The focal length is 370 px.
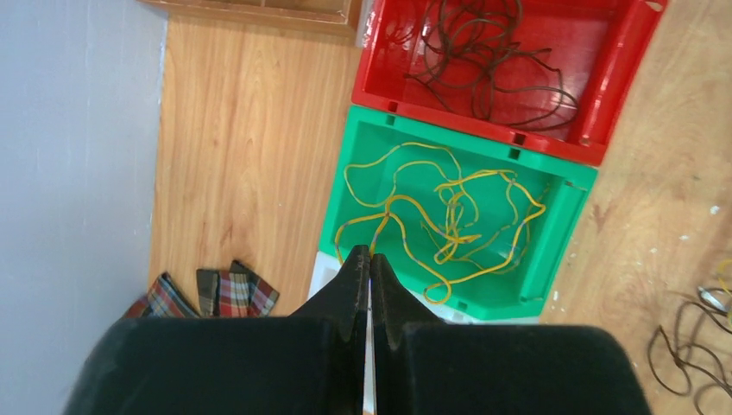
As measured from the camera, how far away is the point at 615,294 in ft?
0.975

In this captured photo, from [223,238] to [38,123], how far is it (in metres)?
0.211

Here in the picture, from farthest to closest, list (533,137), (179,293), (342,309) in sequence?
(179,293)
(533,137)
(342,309)

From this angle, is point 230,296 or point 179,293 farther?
point 179,293

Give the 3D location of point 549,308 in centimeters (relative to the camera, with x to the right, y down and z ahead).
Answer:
(15.2, 8.3, 31.9)

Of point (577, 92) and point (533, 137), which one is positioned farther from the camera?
point (577, 92)

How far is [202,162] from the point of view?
1.489ft

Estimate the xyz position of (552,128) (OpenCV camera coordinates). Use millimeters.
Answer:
(141, -65, 290)

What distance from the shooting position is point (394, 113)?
0.872 feet

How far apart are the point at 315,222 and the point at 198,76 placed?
0.225 metres

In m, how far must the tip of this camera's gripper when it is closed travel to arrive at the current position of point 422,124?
0.140

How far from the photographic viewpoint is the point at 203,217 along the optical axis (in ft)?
1.534

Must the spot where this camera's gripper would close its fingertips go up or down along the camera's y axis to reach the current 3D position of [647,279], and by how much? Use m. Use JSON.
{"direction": "down", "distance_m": 0.035}

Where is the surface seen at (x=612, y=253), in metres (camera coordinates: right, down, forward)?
(0.191, 0.034, 0.293)

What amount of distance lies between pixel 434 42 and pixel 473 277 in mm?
200

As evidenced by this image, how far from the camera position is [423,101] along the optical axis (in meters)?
0.329

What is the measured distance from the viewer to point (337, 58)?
0.362 metres

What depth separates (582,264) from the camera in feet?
0.995

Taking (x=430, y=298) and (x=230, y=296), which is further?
(x=230, y=296)

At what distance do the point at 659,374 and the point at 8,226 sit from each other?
606 millimetres

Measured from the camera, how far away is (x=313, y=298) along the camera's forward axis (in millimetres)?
96

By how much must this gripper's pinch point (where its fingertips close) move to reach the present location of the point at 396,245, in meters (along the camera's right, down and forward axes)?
(0.022, 0.012, 0.186)

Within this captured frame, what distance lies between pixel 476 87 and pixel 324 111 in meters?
0.150

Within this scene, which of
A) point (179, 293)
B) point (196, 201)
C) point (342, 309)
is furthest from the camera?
point (179, 293)

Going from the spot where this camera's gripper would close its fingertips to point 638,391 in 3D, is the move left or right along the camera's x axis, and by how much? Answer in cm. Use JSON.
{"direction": "right", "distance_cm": 2.4}

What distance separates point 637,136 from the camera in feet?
0.902

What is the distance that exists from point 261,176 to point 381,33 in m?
0.222
